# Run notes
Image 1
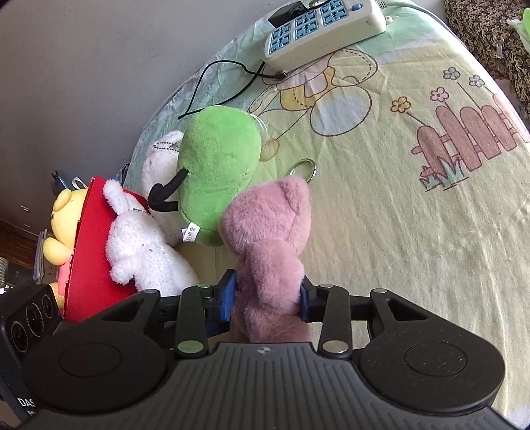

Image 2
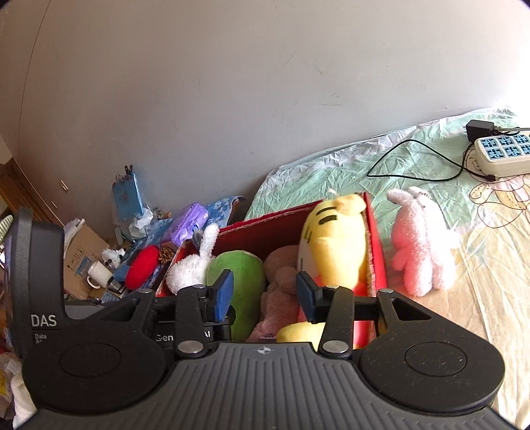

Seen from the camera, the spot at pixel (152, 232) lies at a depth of 97.1 centimetres.
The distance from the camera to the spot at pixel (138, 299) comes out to 7.9 centimetres.
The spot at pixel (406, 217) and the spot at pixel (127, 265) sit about 95.1 centimetres from each other.
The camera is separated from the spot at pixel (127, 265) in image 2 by 86.2 centimetres.
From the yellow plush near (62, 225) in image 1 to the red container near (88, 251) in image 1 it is 5.1 centimetres.
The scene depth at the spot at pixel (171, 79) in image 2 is 63.6 centimetres.
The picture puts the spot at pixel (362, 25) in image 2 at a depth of 40.6 centimetres.
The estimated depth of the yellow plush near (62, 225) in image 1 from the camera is 23.1 centimetres.
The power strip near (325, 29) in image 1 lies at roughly 21.5 centimetres from the camera.
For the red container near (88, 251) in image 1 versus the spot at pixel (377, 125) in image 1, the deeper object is the red container near (88, 251) in image 1.
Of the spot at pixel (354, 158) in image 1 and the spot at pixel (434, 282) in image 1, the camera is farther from the spot at pixel (354, 158) in image 1.
